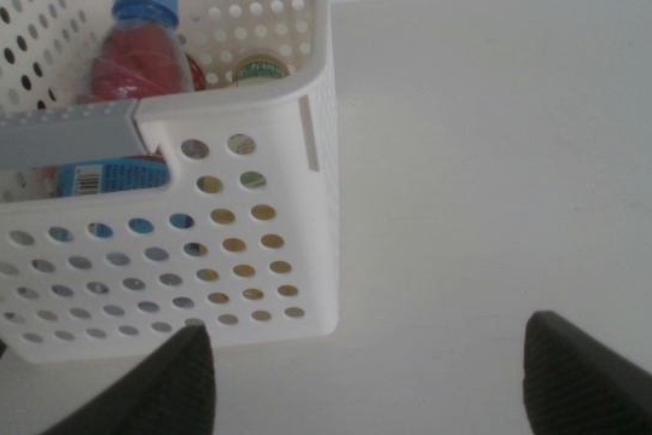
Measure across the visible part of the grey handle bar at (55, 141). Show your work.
True size ≈ 1.8 cm
Edge pixels: (52, 110), (58, 164)
Apparent size = √((58 − 52)² + (164 − 110)²) = 54 px
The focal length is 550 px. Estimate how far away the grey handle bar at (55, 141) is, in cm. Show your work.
Distance from the camera = focal length × true size / apparent size = 550 × 1.8 / 54 = 18.3 cm
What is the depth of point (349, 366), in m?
0.249
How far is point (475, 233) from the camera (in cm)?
30.6
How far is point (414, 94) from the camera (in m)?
0.429
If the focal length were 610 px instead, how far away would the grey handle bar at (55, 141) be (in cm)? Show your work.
Distance from the camera = focal length × true size / apparent size = 610 × 1.8 / 54 = 20.3 cm
